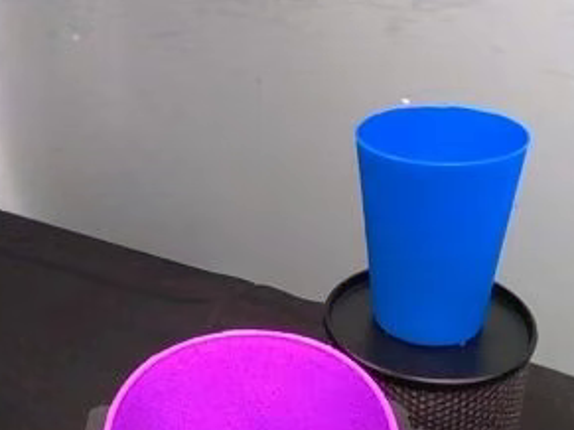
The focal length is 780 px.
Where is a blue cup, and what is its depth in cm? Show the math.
Position in the image: (438, 168)
Edge pixels: (365, 225), (505, 225)
Size in pixels = 505 - 365 = 140 px
Real size ≈ 5.0 cm
Distance from the camera = focal length * real size / size in pixels = 780 * 5.0 / 140 = 27.9 cm
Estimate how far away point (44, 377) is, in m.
0.449
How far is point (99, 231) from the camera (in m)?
1.033
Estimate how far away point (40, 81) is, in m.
0.981
